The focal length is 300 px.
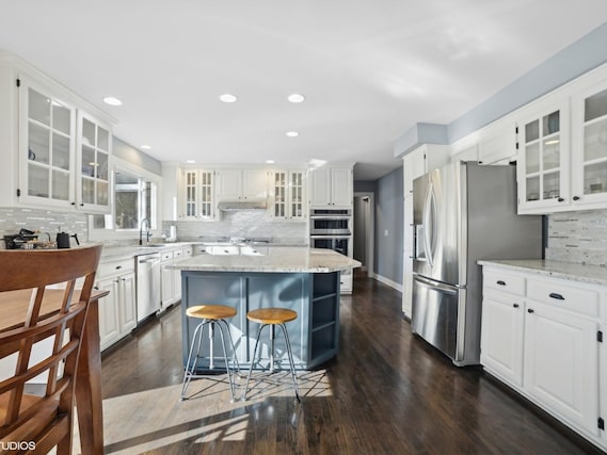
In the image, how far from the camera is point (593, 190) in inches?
81.5

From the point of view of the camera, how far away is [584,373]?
1.75 metres

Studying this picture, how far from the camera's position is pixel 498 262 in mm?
2454

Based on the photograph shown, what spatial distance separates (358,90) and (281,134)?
1476mm

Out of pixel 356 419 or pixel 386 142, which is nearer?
pixel 356 419

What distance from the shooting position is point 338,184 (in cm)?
567

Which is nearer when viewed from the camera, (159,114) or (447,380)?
(447,380)

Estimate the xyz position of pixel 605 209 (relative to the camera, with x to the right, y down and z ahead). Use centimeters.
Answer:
(208, -13, 219)

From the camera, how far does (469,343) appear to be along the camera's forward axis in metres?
2.69

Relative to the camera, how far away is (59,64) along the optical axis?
223 centimetres

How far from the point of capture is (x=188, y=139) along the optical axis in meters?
4.13

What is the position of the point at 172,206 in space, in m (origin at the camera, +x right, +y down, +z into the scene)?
(-2.45, -0.40, 5.47)

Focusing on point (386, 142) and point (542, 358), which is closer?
point (542, 358)

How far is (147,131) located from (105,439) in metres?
3.35

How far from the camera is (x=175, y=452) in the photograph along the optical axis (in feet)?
5.14

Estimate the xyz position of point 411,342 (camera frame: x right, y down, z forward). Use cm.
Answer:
(113, 122, 324)

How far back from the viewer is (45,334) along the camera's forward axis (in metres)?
0.84

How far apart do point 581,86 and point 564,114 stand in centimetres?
18

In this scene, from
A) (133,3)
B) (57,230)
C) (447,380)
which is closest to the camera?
(133,3)

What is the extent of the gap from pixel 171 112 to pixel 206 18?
1628mm

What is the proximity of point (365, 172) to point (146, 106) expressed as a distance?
4548mm

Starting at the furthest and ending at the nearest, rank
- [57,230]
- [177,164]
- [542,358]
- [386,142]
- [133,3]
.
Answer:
[177,164] > [386,142] > [57,230] > [542,358] > [133,3]

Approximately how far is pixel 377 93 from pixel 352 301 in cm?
329
